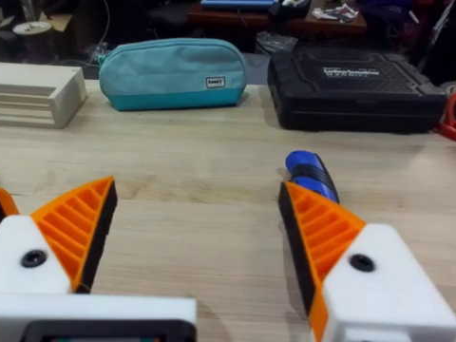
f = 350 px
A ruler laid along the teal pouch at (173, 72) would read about 23.6 centimetres.
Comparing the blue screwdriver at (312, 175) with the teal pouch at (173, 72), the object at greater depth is the teal pouch.
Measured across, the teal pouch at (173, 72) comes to 10.8 centimetres.
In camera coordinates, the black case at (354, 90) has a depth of 48.9 centimetres.
